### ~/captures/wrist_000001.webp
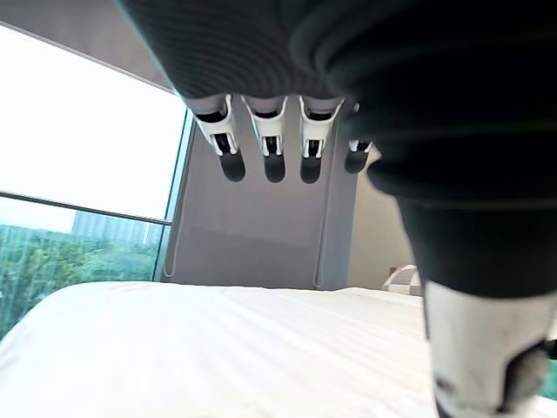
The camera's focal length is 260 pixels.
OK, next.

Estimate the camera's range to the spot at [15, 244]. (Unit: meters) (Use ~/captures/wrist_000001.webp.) 1.19
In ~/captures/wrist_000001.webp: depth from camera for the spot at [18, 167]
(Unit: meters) 1.18
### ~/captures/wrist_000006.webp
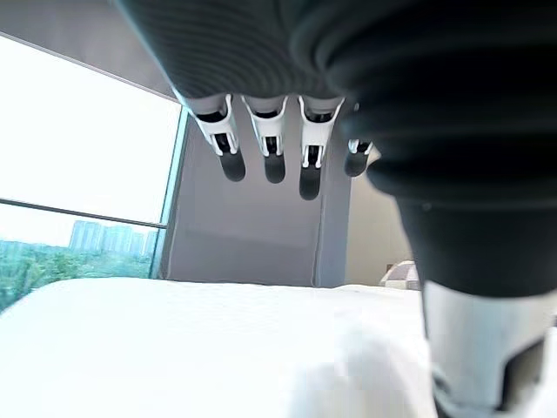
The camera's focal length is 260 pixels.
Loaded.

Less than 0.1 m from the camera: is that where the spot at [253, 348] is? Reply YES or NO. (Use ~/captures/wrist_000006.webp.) NO
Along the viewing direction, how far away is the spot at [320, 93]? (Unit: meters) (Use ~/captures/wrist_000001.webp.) 0.09
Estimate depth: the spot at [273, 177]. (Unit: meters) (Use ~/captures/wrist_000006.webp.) 0.19
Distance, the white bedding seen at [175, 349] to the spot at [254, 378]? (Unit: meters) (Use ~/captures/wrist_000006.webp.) 0.05
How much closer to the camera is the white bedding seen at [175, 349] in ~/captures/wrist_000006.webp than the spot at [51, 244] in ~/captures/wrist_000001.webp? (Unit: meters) 1.10
